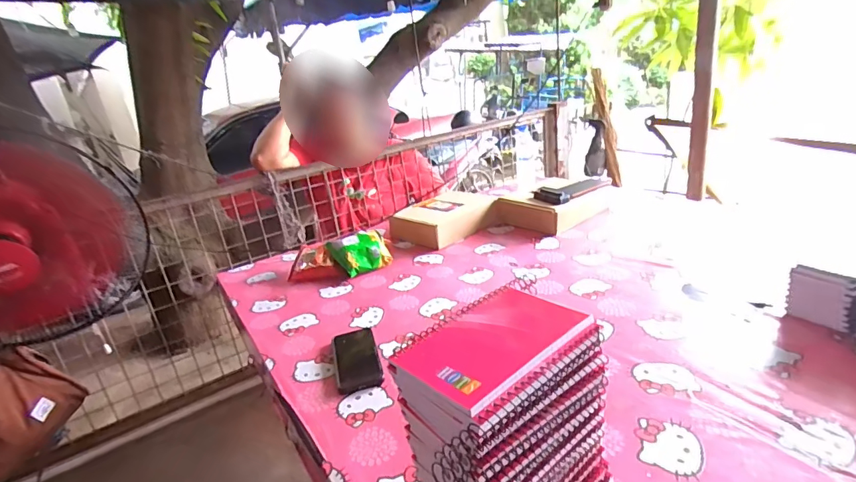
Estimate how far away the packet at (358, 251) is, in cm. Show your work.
Endpoints: (331, 258), (384, 240)
True span ≈ 14.4 cm
Span in the image = √((384 - 331)² + (258 - 240)²) = 56 px
Focal length ≈ 460 px
Depth = focal length × true span / span in the image = 460 × 14.4 / 56 = 118.3 cm
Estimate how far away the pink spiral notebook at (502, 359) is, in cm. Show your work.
Endpoints: (395, 380), (593, 318)
True span ≈ 15.0 cm
Span in the image = √((593 - 395)² + (380 - 318)²) = 207 px
Depth = focal length × true span / span in the image = 460 × 15.0 / 207 = 33.3 cm
